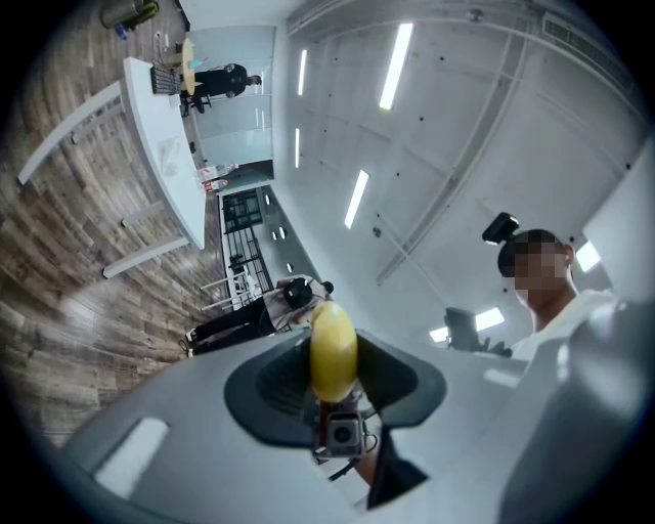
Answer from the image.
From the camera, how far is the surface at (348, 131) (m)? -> 3.13 metres
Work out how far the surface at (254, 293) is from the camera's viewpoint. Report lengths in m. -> 2.02 metres
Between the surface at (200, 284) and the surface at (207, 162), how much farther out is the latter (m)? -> 1.87 metres
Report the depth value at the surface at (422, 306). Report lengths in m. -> 2.68 metres
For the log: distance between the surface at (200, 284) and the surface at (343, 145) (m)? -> 4.27 metres
